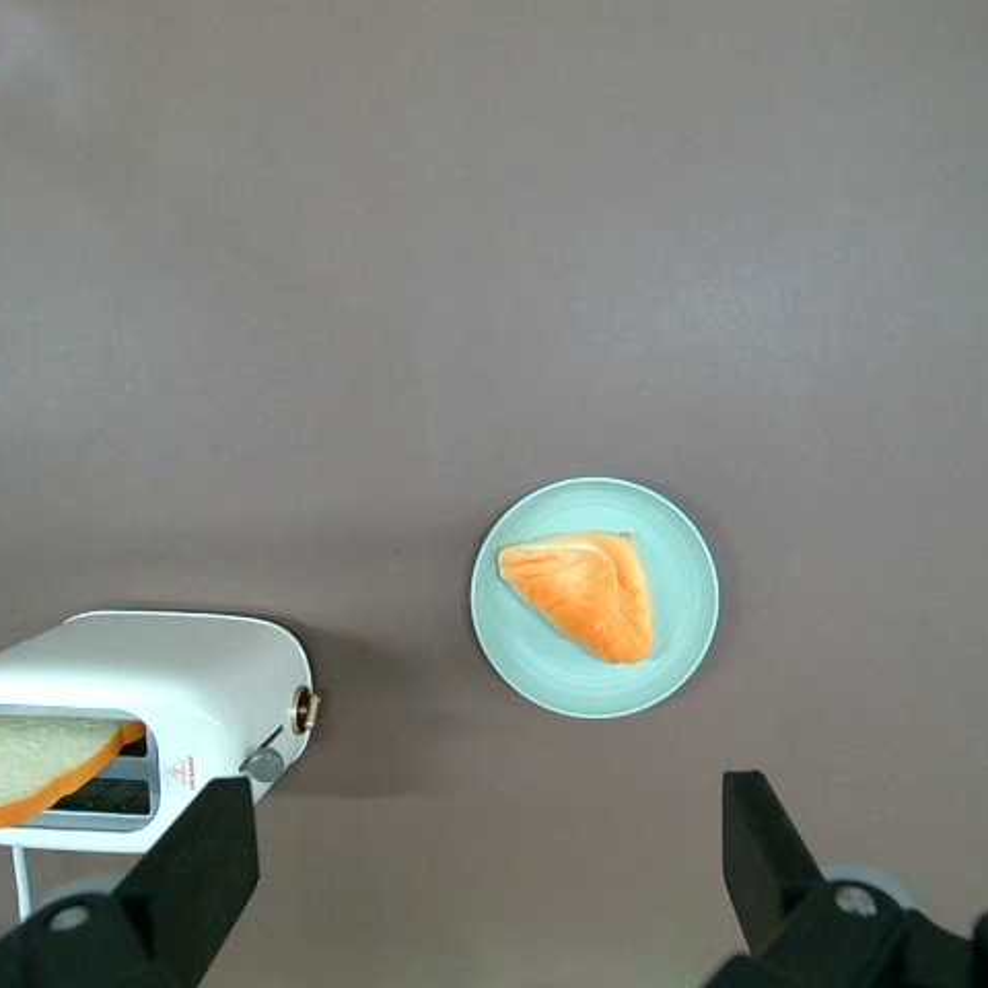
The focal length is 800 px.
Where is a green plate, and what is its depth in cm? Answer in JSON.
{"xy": [548, 669], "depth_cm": 66.1}
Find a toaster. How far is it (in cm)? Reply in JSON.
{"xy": [215, 684], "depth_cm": 54.8}
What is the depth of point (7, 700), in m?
0.53
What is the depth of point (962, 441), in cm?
63.1
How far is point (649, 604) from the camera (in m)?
0.64
